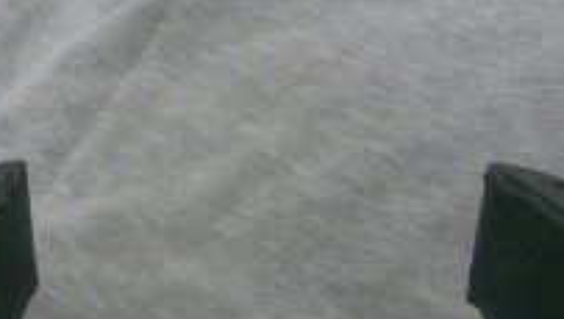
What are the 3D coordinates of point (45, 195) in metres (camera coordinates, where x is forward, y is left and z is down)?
(0.150, 0.062, 0.009)

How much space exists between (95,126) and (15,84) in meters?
0.032

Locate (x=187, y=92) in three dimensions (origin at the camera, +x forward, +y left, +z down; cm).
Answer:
(16.8, 2.7, -1.9)

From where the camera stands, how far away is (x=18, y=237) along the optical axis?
0.087 m

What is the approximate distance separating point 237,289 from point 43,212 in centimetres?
5.4

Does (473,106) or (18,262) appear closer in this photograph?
(18,262)

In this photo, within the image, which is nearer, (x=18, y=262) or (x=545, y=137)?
(x=18, y=262)

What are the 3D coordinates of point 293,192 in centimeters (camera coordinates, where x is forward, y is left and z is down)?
(15.2, -0.2, 0.8)

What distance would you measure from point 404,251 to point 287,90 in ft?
0.175

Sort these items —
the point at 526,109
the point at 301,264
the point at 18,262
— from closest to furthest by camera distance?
the point at 18,262
the point at 301,264
the point at 526,109

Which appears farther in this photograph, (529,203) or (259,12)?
(259,12)

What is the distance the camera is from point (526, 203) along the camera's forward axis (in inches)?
3.56

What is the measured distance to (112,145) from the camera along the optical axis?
0.520 ft

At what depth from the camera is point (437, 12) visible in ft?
0.597

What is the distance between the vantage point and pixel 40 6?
185mm

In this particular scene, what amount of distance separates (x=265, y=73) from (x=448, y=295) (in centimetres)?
7.5

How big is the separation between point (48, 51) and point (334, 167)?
9.3 centimetres

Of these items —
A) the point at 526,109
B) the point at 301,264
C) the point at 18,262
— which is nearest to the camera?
the point at 18,262

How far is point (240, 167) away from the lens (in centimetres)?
15.5

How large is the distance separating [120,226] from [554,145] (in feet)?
0.357

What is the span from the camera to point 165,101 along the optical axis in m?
0.166

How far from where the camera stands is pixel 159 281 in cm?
13.9

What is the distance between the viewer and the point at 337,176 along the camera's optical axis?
0.508 ft
